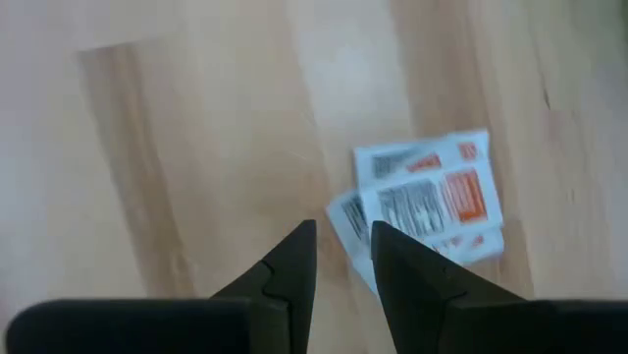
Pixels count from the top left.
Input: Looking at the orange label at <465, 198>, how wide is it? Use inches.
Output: 0.7 in
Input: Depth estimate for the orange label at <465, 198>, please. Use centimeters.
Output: 15.2 cm
